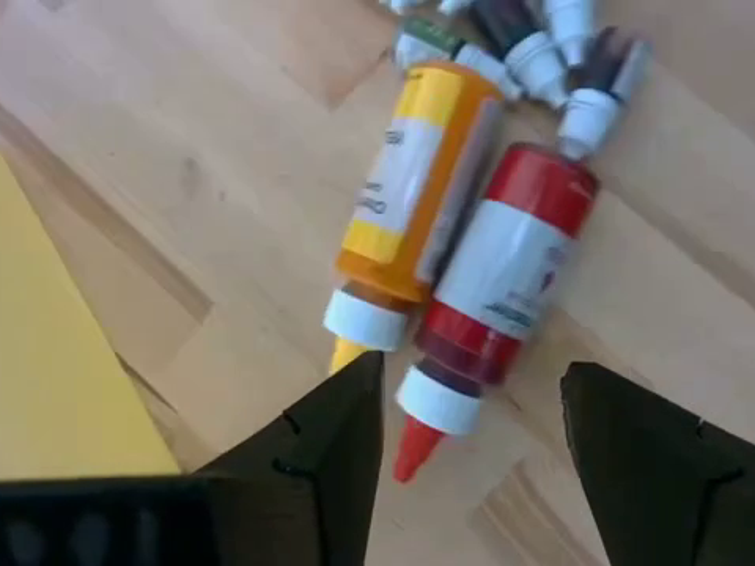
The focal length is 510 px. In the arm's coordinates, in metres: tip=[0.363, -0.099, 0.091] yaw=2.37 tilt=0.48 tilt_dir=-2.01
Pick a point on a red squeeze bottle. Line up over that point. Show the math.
Red squeeze bottle: pixel (500, 274)
Going straight down, the gripper lands at: (495, 364)
Offset right in the image ≈ 0.003 m
Offset up in the image ≈ 0.028 m
Image right, in the arm's axes = (cos(yaw), sin(yaw)) = (cos(2.37), sin(2.37)) = (-0.717, 0.697)
Image up, in the arm's axes = (-sin(yaw), cos(yaw)) = (-0.697, -0.717)
Move = offset right * image right + offset up * image up = 0.003 * (-0.717, 0.697) + 0.028 * (-0.697, -0.717) = (-0.022, -0.018) m
New position = tip + move = (0.363, -0.099) + (-0.022, -0.018) = (0.341, -0.117) m
Length of the move = sqrt((-0.022)^2 + (-0.018)^2) = 0.028 m
Already lined up (within 0.02 m)? 0.028 >= 0.02, so no
